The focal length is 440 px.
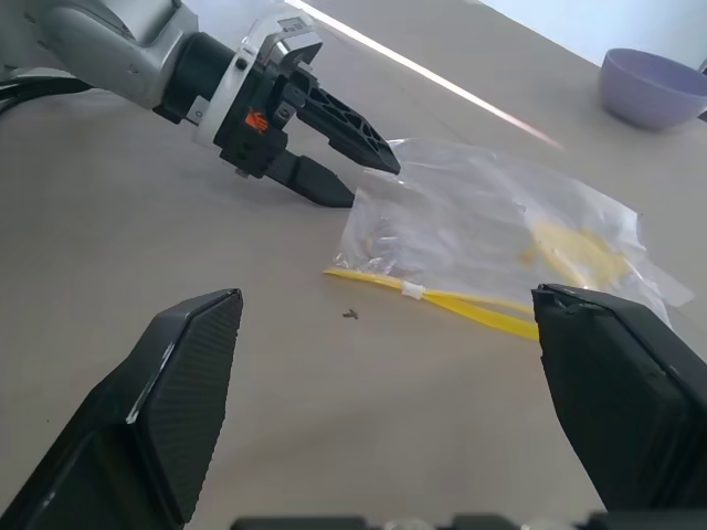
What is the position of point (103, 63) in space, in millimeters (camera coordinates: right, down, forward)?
(-136, -112, 239)

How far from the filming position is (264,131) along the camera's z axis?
0.261 m

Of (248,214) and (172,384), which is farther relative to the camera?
(248,214)

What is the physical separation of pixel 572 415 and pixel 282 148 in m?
0.231

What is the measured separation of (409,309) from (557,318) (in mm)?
171

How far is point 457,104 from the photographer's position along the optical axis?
482mm

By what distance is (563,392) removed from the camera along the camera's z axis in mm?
85

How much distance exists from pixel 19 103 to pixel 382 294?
31.1cm

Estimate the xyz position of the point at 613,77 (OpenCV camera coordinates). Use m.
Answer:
(0.323, -0.228, 0.525)

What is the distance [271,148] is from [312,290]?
0.092m

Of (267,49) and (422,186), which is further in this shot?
(422,186)

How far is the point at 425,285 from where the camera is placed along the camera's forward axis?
27.4 cm

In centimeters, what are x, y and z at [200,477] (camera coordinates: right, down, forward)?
(-2.6, 3.7, 7.5)

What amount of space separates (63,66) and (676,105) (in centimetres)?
58.5

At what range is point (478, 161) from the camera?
1.278ft

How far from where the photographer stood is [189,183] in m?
0.299

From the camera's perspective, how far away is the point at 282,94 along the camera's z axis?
25.2 centimetres

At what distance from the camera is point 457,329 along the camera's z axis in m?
0.254

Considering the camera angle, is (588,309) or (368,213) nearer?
(588,309)

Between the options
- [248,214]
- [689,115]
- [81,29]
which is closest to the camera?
[81,29]

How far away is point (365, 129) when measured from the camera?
0.957ft

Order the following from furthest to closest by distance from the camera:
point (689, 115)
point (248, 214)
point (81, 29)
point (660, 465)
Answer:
point (689, 115) > point (248, 214) > point (81, 29) > point (660, 465)

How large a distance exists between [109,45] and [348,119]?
140 mm
